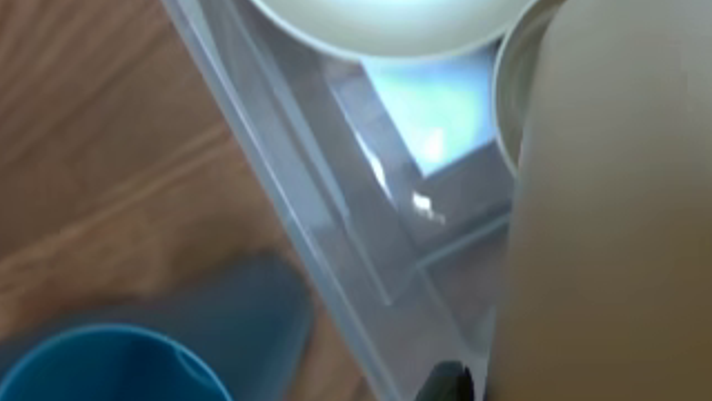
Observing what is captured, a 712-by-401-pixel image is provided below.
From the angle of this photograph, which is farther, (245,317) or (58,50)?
(58,50)

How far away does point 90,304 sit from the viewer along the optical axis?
17.98 inches

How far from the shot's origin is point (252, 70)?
31.0 centimetres

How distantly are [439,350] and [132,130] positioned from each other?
0.708 ft

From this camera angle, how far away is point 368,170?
41.7cm

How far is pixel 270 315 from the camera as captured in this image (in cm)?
36.3

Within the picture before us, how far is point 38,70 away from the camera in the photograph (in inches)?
17.33

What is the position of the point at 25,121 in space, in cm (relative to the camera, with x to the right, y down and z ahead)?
(-18.4, -4.6, 44.6)

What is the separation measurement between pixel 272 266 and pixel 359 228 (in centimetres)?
5.3

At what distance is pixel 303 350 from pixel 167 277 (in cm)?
8.9

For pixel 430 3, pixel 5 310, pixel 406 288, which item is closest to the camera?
pixel 430 3

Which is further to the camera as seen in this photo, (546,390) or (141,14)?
(141,14)

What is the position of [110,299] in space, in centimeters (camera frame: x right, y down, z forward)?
(-13.8, 5.6, 45.5)

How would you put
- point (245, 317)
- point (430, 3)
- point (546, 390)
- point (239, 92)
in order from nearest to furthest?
point (546, 390) < point (239, 92) < point (245, 317) < point (430, 3)

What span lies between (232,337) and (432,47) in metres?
0.146

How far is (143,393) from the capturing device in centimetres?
38.6

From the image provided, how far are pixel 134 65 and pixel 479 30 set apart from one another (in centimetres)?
21.3

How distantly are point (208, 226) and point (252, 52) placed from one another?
0.487ft

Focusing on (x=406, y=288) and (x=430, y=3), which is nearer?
(x=430, y=3)

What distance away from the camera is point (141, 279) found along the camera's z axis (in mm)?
450

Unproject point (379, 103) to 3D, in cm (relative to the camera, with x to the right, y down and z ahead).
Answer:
(1.4, -5.5, 40.9)

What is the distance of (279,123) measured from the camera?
31.2 centimetres

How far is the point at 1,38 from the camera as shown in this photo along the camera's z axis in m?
0.441
